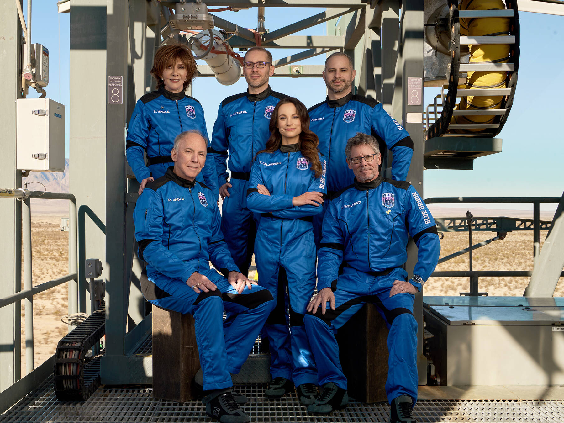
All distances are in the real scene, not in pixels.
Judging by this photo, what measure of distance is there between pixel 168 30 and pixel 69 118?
1.35 m

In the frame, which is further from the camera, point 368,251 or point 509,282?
point 509,282

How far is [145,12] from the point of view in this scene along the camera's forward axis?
13.2ft

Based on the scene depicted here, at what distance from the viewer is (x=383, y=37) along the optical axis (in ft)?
13.8

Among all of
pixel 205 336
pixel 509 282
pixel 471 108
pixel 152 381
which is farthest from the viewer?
pixel 509 282

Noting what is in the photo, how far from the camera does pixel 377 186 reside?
315 centimetres

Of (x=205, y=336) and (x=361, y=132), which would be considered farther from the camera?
(x=361, y=132)

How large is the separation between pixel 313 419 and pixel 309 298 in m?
0.71

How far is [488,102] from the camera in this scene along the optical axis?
4.37 m

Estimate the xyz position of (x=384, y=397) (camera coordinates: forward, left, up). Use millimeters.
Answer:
(3024, -649, -1180)

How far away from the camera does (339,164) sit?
11.5ft

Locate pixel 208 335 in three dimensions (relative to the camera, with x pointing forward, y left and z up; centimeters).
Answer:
(279, 43, -72)

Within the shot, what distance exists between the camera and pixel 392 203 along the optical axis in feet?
10.2

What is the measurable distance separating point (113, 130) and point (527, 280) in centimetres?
3346

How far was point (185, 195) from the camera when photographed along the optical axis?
3.03m

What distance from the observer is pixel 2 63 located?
3607 mm

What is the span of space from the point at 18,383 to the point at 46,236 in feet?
152

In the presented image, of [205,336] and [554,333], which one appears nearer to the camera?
[205,336]

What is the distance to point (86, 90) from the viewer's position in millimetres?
4875

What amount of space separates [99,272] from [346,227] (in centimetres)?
230

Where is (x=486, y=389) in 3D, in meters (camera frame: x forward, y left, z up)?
(3.30, -1.42, -1.24)

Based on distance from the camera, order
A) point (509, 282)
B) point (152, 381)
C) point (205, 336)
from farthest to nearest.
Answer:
point (509, 282), point (152, 381), point (205, 336)

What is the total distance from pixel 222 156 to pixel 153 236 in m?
1.03
